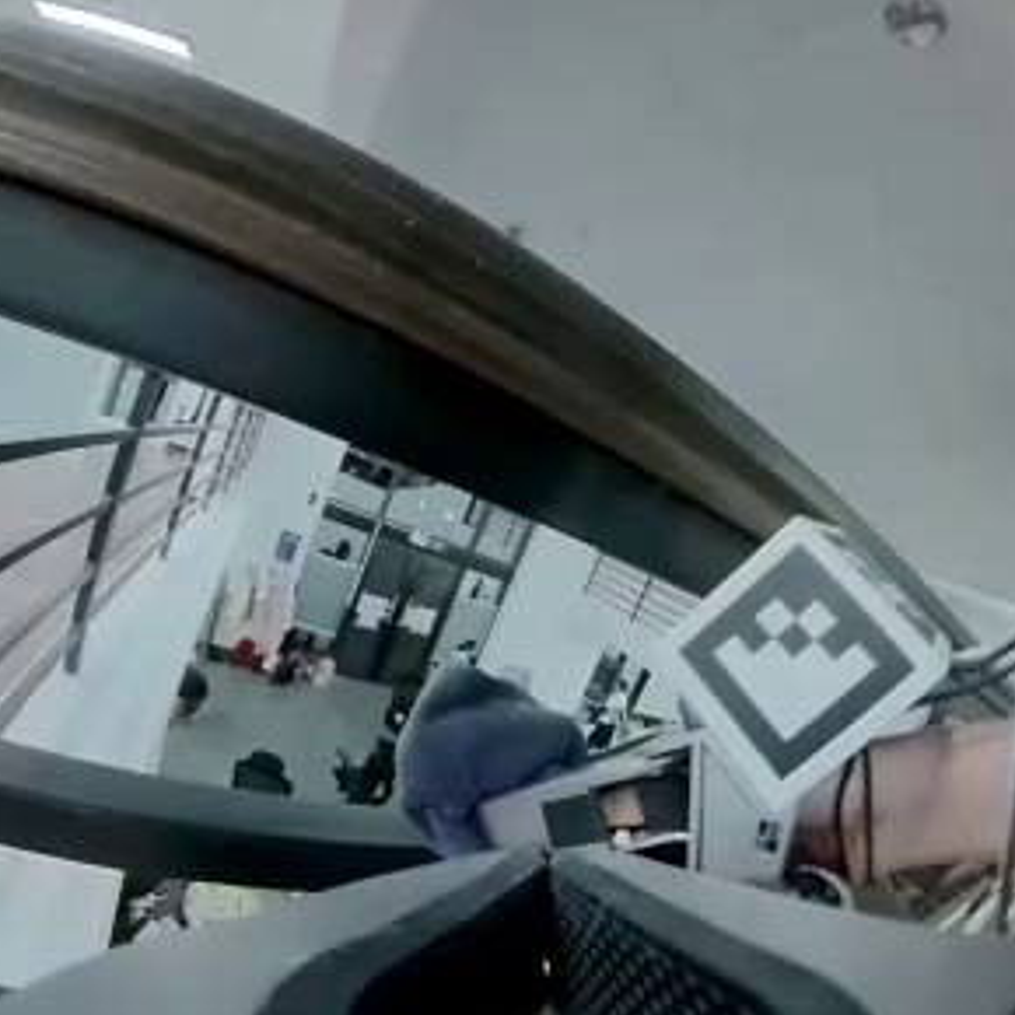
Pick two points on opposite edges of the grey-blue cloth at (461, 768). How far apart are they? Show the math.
Real size: about 7.8 cm
Endpoints: (411, 819), (529, 700)
Size in pixels = sqrt((529 - 411)^2 + (819 - 700)^2) = 168 px
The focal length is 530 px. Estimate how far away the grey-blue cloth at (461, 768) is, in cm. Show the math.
Distance from the camera = focal length * real size / size in pixels = 530 * 7.8 / 168 = 24.6 cm
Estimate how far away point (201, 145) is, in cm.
10.9
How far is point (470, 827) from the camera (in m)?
0.226
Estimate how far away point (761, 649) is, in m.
0.157
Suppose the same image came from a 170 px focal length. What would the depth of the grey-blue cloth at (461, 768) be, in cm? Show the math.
Distance from the camera = focal length * real size / size in pixels = 170 * 7.8 / 168 = 7.9 cm
